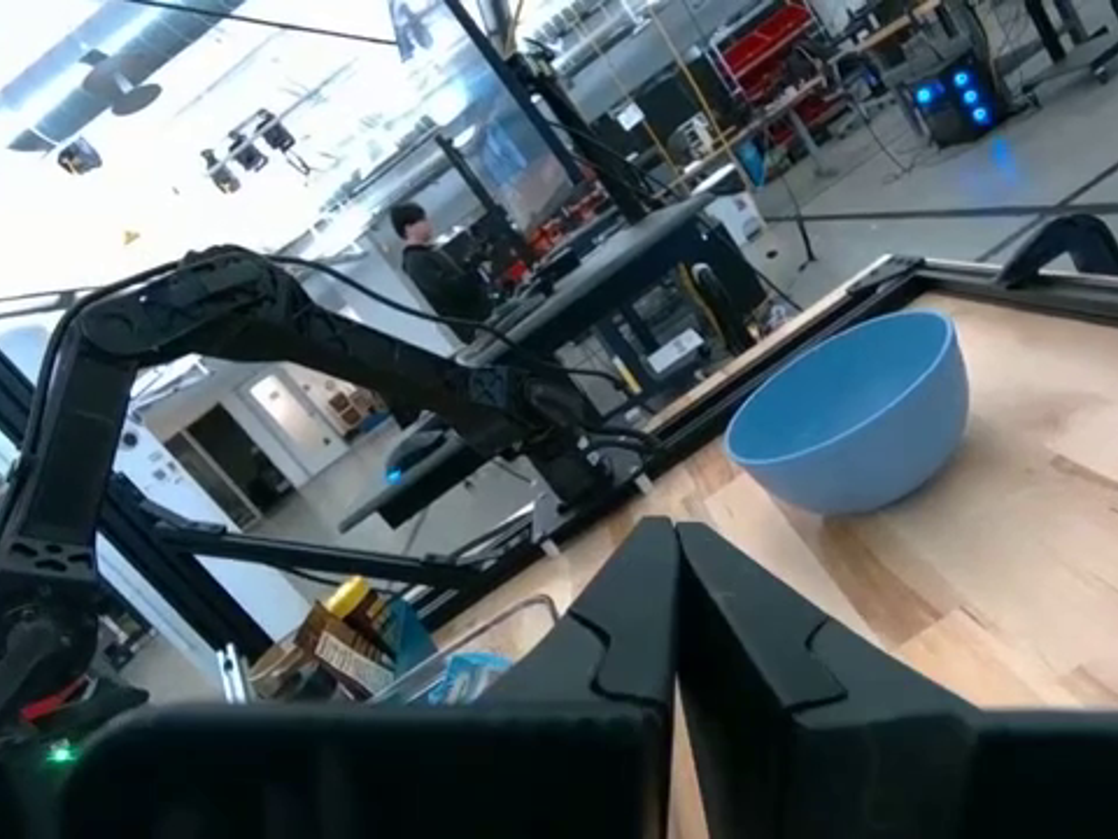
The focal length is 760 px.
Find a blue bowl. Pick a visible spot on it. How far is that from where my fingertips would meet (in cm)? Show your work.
Where the fingertips would meet: at (678, 551), depth ≈ 10.9 cm
Blue bowl: at (872, 450), depth ≈ 39.4 cm
Ahead = object depth - fingertip depth = 39.4 - 10.9 = 28.5 cm
Right of the fingertips ≈ 12.8 cm
Down from the fingertips ≈ -0.4 cm
Straight-line distance = sqrt(ahead^2 + right^2 + down^2) = sqrt(28.5^2 + 12.8^2 + (-0.4)^2) = 31.2 cm
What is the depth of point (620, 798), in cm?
3.5
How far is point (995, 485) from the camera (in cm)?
39.8
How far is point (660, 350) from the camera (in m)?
3.641
